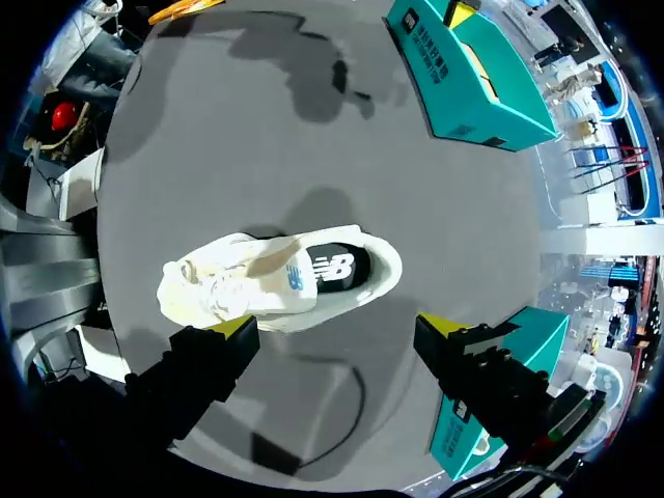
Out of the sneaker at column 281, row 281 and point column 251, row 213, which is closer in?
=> The sneaker at column 281, row 281
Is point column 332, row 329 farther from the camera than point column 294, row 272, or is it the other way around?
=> Point column 332, row 329
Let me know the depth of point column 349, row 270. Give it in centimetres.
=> About 25.8 cm
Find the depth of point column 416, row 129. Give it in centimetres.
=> About 32.3 cm
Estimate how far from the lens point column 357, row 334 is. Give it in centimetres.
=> About 30.0 cm
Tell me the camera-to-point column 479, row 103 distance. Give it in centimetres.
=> About 20.9 cm
